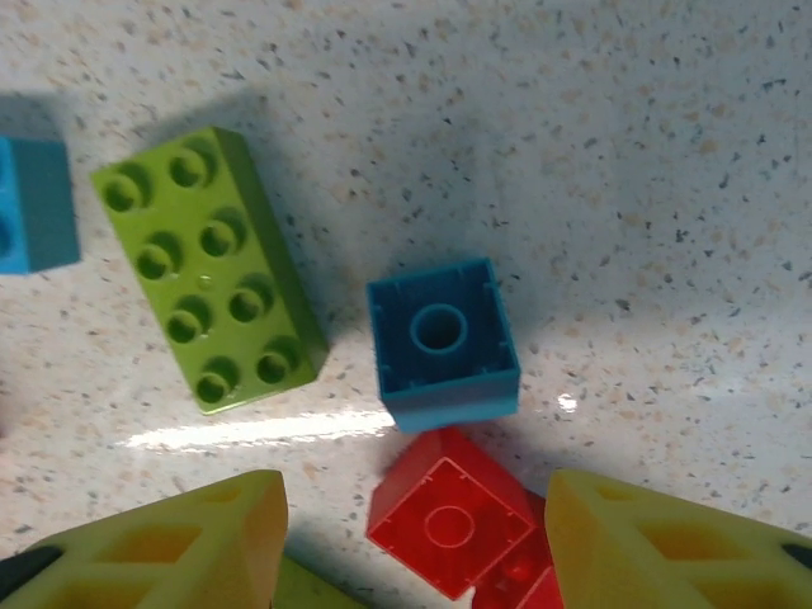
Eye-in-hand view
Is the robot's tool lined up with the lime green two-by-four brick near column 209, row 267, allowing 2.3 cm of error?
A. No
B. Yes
A.
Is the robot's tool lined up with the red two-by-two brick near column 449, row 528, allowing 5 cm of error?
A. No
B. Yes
B.
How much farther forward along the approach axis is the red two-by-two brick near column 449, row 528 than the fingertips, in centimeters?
2.0 cm.
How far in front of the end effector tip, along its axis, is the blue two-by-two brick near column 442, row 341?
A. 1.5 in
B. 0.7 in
A.
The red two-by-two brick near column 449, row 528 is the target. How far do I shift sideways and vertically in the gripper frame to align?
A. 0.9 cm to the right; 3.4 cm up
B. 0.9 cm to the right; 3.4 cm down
B.
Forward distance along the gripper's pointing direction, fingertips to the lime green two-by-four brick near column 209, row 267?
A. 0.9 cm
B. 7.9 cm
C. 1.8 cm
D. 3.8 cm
D.
